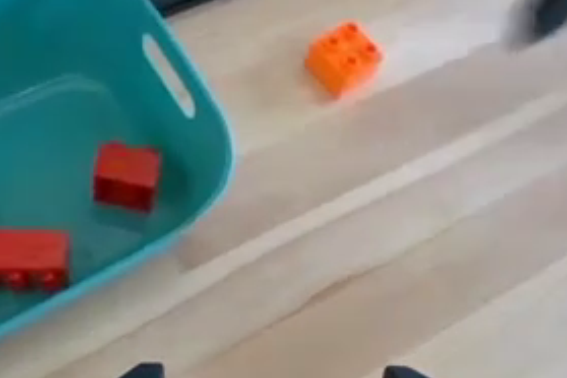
required jaw opening for the small orange block near column 344, row 57	4 centimetres
dist the small orange block near column 344, row 57 to the red block near column 129, row 165	15 centimetres
